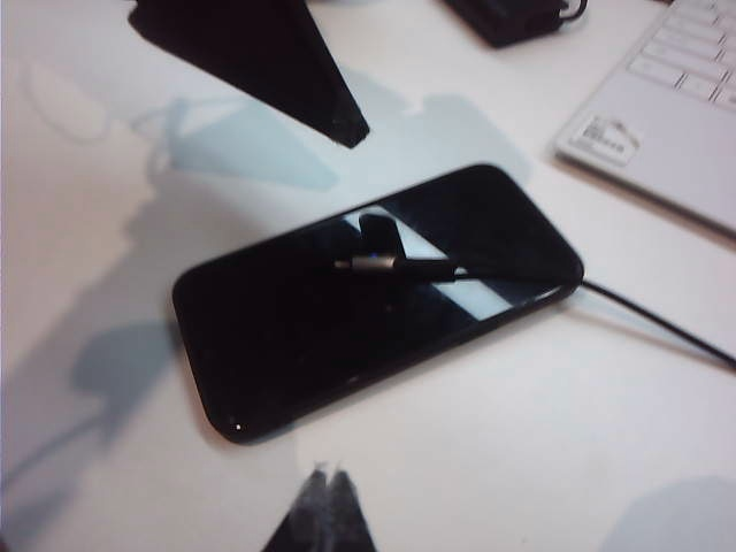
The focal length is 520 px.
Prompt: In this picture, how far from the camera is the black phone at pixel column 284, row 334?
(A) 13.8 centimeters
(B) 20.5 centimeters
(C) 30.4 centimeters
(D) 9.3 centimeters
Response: (B) 20.5 centimeters

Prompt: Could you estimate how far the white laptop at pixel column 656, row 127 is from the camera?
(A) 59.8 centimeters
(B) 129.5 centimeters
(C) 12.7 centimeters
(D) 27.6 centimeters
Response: (D) 27.6 centimeters

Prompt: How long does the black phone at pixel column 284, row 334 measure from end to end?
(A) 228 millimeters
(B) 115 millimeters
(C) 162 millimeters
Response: (C) 162 millimeters

